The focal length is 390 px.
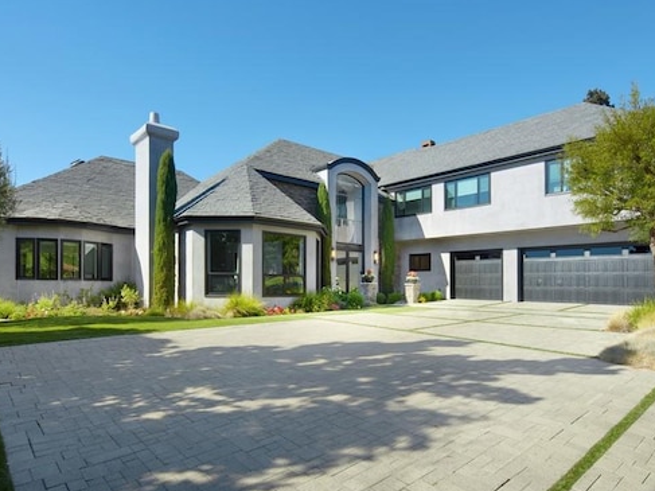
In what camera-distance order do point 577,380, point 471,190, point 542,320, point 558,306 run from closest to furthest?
point 577,380
point 542,320
point 558,306
point 471,190

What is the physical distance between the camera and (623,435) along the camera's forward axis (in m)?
3.63

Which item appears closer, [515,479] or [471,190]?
[515,479]

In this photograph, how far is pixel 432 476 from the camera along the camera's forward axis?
299 cm

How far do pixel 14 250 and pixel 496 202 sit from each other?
20.7 meters

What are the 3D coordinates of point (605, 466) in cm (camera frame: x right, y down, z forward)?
(235, 186, 305)

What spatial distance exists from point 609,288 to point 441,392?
15328 millimetres

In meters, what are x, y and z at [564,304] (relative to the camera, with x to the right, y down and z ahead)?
(10.83, 2.71, 16.78)

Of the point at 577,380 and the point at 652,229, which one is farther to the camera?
the point at 652,229

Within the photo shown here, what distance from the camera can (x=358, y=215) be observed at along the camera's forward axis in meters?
21.5

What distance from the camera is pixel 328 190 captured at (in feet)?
63.0

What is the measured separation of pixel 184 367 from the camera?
6.62m

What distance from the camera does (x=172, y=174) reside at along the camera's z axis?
16.0 meters

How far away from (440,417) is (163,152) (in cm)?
1610

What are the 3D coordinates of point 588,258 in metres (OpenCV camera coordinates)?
(11.88, 0.61, 16.62)

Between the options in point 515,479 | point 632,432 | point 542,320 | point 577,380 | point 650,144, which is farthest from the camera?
point 542,320

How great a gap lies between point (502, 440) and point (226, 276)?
42.6ft

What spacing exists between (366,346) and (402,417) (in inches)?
160

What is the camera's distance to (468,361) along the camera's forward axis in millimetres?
6657

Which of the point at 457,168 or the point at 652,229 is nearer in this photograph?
the point at 652,229

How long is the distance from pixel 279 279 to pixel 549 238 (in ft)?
42.0

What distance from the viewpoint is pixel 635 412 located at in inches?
165

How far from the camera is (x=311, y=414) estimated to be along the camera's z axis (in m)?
4.38
